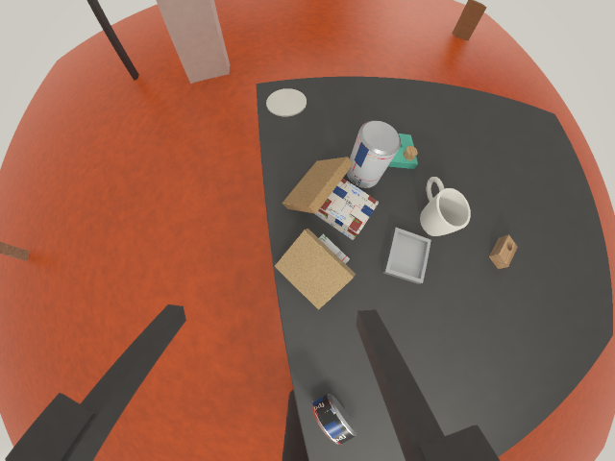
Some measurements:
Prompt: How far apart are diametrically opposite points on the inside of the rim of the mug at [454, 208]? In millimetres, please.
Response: 64

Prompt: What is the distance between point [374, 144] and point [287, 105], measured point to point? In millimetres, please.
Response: 262

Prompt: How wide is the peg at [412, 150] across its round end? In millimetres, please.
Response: 24

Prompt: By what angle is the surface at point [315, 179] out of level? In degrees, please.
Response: 51

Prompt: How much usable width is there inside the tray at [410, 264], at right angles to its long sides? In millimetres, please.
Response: 61

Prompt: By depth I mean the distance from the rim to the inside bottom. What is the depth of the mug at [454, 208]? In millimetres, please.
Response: 71

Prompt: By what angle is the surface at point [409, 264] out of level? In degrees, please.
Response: 0

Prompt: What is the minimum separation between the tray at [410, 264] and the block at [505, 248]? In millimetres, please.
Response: 165

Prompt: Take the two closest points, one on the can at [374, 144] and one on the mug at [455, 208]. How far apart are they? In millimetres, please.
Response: 88

